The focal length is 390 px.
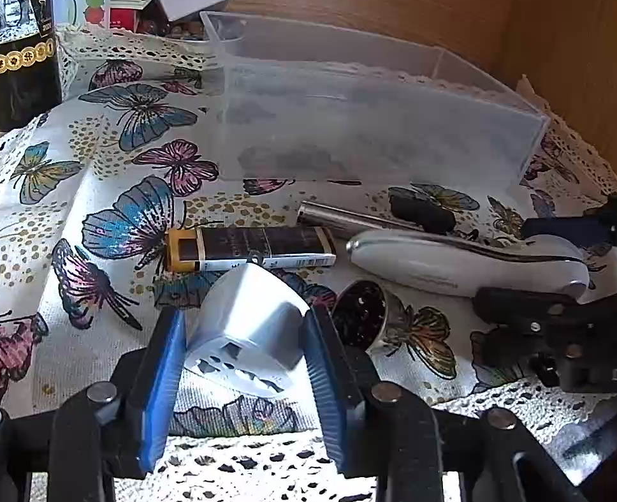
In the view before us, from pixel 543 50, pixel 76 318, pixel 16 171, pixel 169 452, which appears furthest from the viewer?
pixel 543 50

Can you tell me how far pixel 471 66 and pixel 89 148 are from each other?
339 mm

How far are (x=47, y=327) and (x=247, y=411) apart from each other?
0.259ft

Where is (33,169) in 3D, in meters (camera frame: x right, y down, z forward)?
(-0.165, -0.048, 0.191)

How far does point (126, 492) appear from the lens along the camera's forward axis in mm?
92

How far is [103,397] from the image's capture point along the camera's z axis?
70mm

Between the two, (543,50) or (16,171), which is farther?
(543,50)

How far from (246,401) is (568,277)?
6.56 inches

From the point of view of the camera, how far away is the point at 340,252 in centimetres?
20.1

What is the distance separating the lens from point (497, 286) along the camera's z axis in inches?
7.06

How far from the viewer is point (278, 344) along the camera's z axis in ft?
0.367

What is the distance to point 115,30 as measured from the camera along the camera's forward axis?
264 millimetres

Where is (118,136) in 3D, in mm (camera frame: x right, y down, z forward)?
(-126, -76, 233)

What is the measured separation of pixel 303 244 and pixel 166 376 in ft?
0.352

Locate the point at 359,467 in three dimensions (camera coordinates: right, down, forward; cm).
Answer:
(1.2, 4.4, 7.1)

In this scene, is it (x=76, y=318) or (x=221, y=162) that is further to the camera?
(x=221, y=162)

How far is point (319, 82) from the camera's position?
0.192 meters

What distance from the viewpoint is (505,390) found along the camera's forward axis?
6.08 inches

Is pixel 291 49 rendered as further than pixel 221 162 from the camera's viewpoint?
Yes

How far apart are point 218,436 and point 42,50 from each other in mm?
279

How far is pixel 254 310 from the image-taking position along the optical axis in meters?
0.113

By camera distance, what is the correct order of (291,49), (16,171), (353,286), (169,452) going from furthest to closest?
(291,49)
(16,171)
(353,286)
(169,452)

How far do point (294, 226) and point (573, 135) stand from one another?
42.7cm
